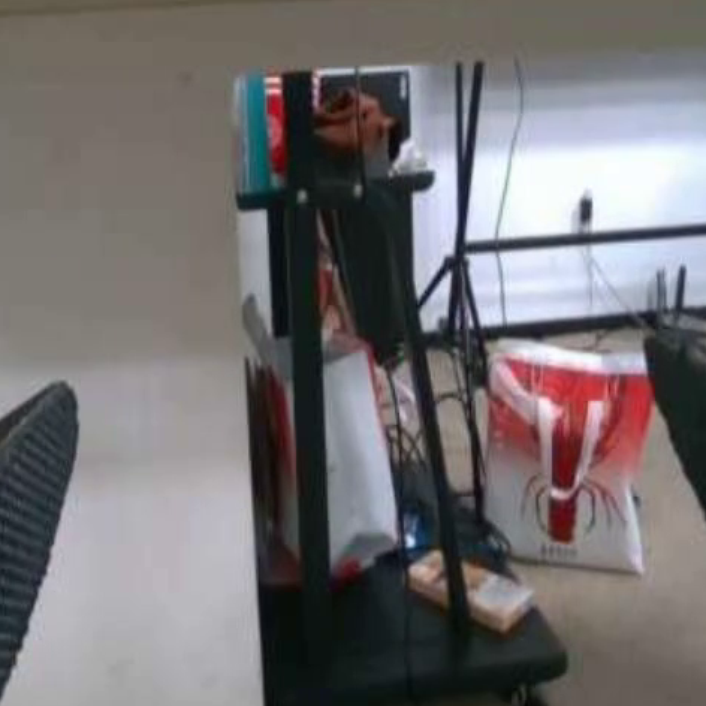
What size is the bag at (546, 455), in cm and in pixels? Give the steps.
Actual size ≈ 26.4 cm
Edges: (487, 452), (638, 460)
Size in the image = √((638 − 487)² + (460 − 452)²) = 151 px
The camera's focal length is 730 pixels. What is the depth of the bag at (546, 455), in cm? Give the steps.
Depth = focal length × actual size / size in the image = 730 × 26.4 / 151 = 127.6 cm
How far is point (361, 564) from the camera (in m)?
1.194
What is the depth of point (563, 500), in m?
1.341
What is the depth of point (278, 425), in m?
1.134
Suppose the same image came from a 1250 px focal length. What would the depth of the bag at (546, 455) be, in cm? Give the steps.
Depth = focal length × actual size / size in the image = 1250 × 26.4 / 151 = 218.5 cm
